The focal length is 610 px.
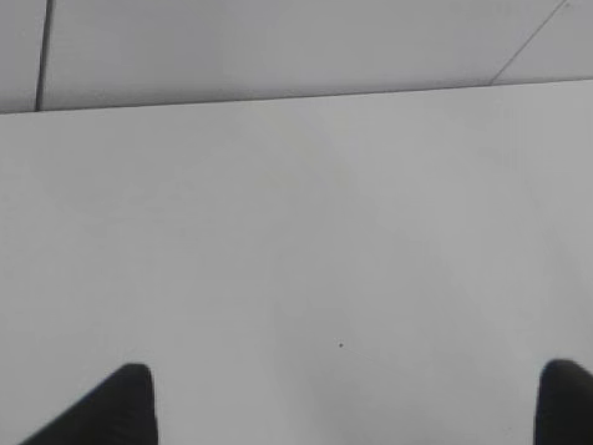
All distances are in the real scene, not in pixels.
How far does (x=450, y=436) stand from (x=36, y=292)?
23.6 cm

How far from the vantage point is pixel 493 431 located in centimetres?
36.0

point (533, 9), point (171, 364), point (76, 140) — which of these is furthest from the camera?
point (533, 9)

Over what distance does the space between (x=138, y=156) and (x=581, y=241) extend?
1.157 ft

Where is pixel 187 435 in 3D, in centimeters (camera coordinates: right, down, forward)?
(-5.2, 10.2, 29.8)

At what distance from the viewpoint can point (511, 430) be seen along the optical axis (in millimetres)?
365

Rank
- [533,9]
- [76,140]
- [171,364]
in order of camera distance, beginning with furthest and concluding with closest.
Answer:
[533,9], [76,140], [171,364]

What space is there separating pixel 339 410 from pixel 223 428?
65 mm

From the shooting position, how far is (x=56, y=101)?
14.72 inches

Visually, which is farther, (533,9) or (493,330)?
(533,9)

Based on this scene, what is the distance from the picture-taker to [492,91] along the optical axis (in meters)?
0.56

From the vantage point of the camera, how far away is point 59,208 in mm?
340

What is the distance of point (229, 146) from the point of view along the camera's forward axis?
40.8 centimetres

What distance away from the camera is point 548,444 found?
102 mm

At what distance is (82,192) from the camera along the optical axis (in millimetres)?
350

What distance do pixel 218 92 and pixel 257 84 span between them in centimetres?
2.8

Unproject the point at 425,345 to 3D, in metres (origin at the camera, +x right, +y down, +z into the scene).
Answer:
(0.080, 0.077, 0.377)

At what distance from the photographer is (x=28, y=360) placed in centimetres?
29.2

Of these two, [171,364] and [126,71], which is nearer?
[171,364]

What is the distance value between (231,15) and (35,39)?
0.11 meters

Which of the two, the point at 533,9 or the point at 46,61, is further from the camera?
the point at 533,9

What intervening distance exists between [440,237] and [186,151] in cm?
18.6

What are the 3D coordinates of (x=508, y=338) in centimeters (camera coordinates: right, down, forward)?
(14.3, 7.8, 40.5)
